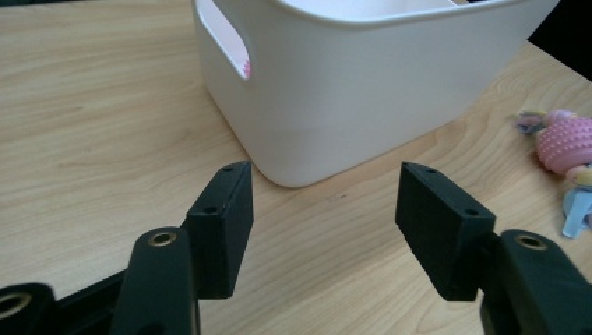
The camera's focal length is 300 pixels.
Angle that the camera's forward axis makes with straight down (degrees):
37
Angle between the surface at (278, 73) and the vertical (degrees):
4
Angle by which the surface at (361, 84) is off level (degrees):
87
